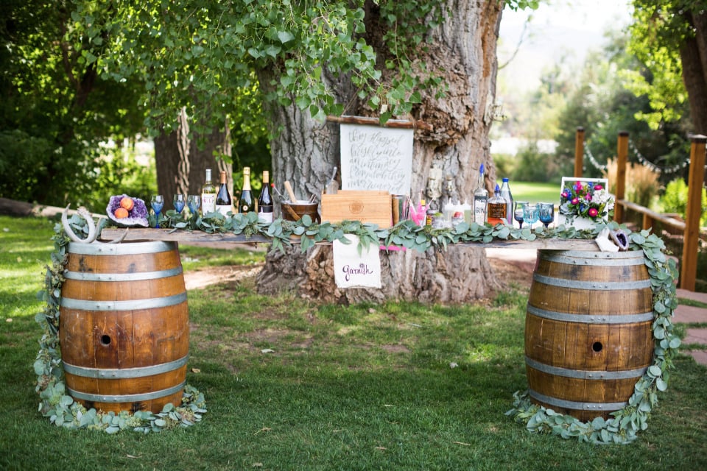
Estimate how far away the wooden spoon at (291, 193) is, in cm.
383.4
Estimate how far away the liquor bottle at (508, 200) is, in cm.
392.6
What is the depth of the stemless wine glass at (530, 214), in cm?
378.7
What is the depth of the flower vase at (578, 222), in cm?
378.9
